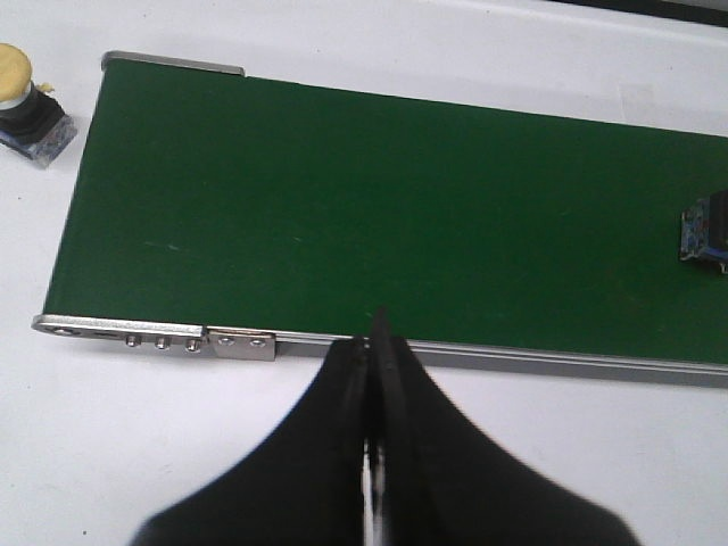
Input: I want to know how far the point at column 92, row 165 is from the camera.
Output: It's about 30.0 centimeters away.
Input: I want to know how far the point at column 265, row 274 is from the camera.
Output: It's about 29.0 centimeters away.
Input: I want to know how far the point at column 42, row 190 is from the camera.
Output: It's about 35.9 centimeters away.
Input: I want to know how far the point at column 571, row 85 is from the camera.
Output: It's about 44.9 centimeters away.
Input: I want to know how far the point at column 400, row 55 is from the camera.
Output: It's about 43.6 centimeters away.
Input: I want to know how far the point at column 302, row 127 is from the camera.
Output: It's about 32.4 centimeters away.
